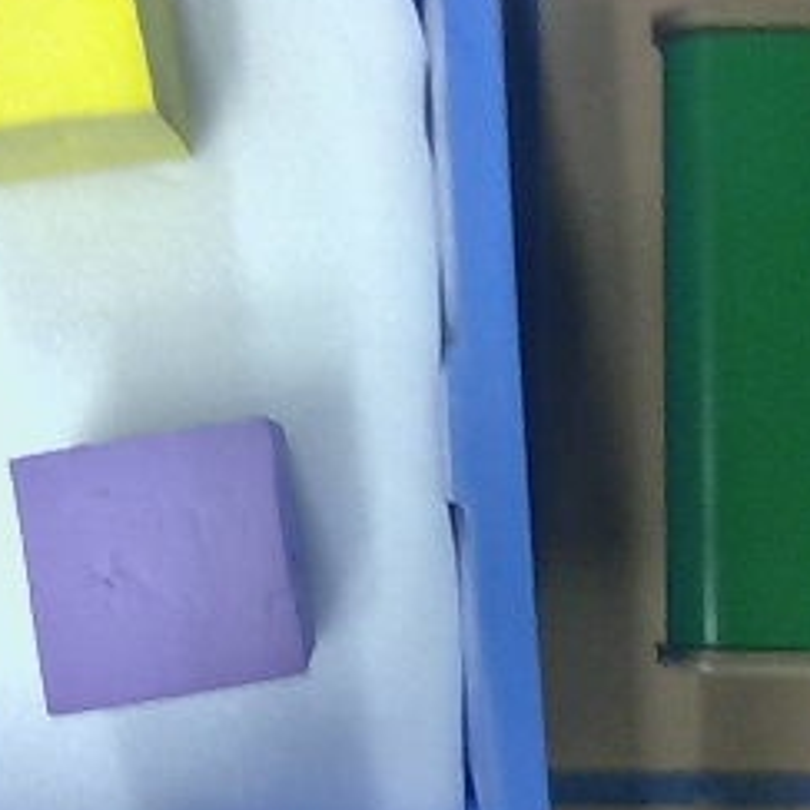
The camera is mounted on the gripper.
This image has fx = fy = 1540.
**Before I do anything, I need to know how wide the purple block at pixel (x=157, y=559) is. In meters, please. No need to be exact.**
0.06 meters

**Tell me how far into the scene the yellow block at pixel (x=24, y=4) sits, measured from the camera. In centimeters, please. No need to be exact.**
36 centimeters

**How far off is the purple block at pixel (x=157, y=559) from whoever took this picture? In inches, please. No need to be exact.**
14 inches

